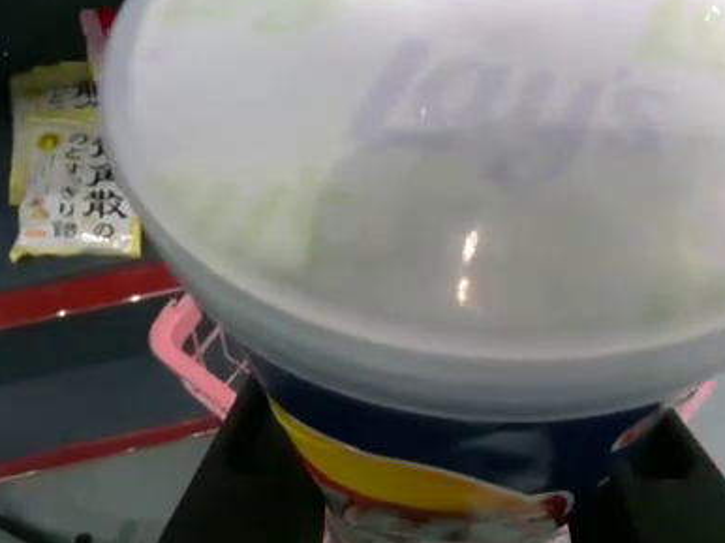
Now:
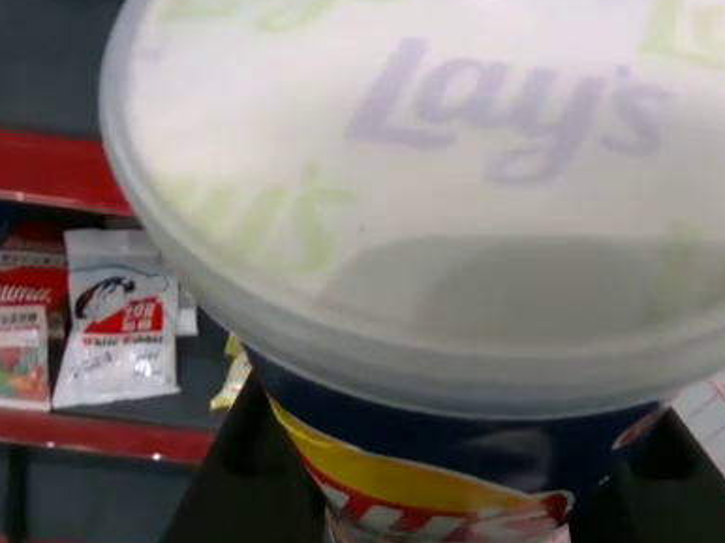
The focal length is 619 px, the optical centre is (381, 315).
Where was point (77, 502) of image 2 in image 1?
out of view
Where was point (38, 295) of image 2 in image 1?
out of view
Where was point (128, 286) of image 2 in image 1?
out of view
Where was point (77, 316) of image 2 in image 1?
out of view
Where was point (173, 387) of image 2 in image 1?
out of view
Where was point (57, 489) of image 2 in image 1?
out of view
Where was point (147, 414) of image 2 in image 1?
out of view
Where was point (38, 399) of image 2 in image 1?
out of view
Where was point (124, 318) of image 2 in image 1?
out of view
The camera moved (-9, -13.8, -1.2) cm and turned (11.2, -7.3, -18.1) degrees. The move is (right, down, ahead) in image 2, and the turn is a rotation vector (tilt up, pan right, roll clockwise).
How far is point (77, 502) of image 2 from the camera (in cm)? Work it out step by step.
Match in image 1: out of view, so can't triangulate
Estimated depth ≈ 104.1 cm
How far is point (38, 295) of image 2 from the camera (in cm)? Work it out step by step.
Match in image 1: out of view, so can't triangulate
Estimated depth ≈ 72.3 cm
